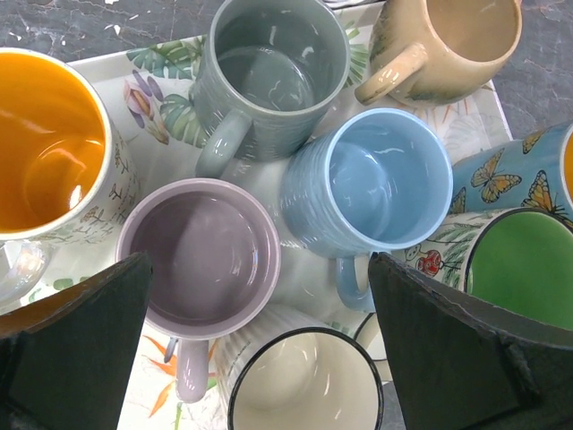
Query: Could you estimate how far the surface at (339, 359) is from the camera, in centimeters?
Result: 25.0cm
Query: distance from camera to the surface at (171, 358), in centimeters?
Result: 28.2cm
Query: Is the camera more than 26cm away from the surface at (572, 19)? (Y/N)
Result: Y
